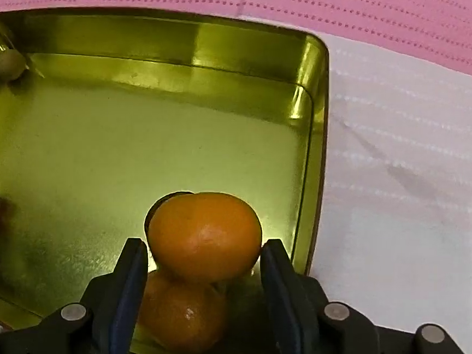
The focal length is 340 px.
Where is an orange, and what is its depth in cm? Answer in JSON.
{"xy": [199, 236], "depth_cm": 10.6}
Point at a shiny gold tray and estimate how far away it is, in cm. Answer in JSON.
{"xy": [129, 108], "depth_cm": 21.0}
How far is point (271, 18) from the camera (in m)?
0.235
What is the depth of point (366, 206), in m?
0.173
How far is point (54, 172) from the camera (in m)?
0.196
